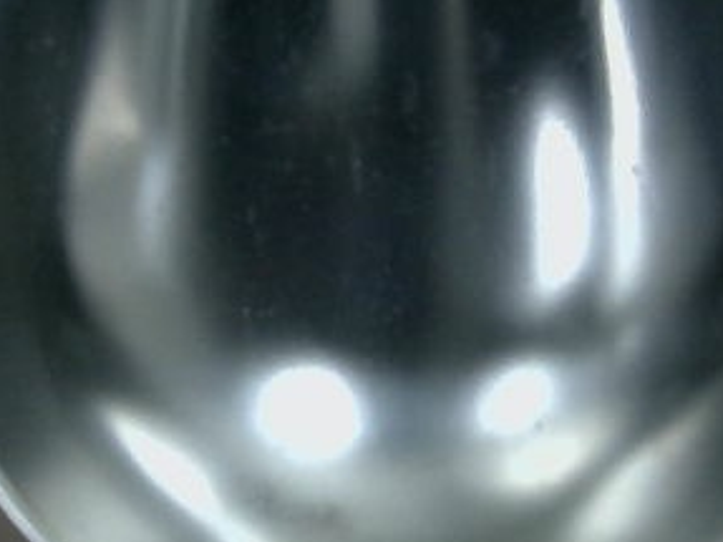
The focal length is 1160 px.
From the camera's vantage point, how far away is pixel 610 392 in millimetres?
143

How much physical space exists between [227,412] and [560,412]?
0.132 ft

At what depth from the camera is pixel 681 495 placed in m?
0.139

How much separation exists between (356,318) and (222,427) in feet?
0.069

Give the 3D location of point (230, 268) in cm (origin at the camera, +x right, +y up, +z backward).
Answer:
(-1.6, 0.0, -14.2)

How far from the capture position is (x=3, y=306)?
0.136 meters

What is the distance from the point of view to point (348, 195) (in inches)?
5.68

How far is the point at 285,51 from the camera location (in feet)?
0.475

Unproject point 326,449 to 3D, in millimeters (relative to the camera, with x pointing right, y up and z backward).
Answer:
(-4, -21, -138)

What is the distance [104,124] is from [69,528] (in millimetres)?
49

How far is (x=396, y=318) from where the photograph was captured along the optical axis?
14.2cm

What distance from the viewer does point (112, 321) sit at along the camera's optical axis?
0.138 metres

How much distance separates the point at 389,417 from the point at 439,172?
0.100 ft

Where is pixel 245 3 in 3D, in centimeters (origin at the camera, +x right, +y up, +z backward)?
(-1.4, 3.3, -14.4)

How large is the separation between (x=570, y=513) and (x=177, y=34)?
7.4 centimetres

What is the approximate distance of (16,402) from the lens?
5.23 inches

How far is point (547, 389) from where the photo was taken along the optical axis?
142 mm
